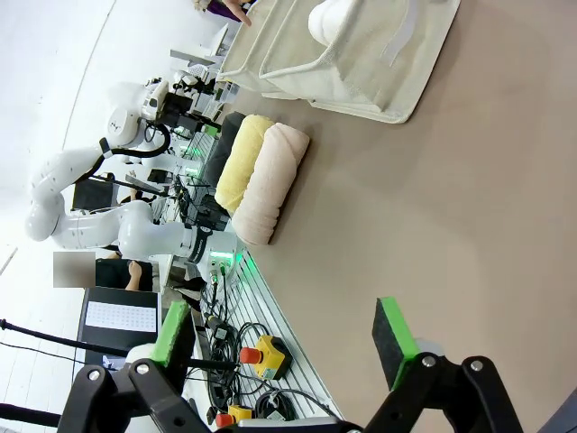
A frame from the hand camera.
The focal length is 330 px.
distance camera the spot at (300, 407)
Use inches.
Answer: 23.2 inches
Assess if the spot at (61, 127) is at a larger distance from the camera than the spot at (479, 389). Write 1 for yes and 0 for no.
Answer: 1
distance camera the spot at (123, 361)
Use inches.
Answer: 41.2 inches
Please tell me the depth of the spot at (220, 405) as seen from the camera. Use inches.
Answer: 35.6 inches
